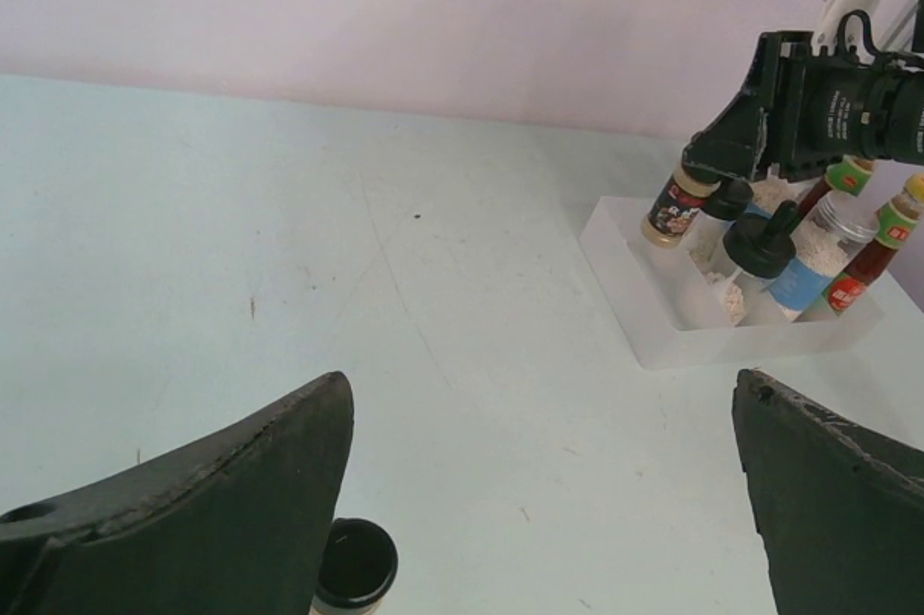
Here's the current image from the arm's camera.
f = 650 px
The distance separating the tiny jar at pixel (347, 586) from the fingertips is 19.0 cm.
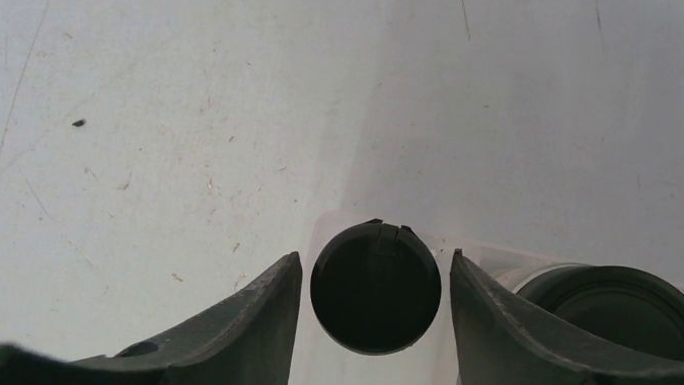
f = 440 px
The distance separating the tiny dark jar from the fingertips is 1.7 cm.
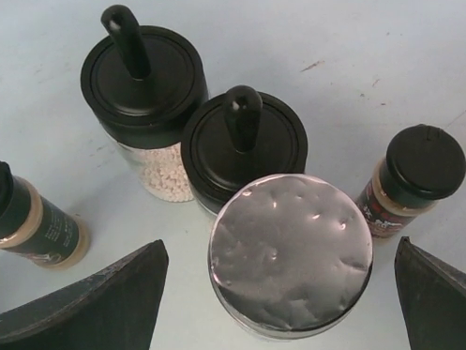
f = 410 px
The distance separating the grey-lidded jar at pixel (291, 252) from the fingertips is 1.3 cm.
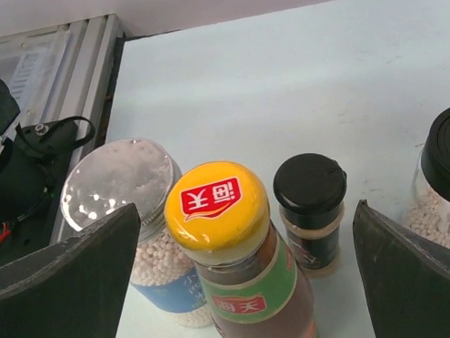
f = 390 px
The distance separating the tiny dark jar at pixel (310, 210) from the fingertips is 7.2 cm.
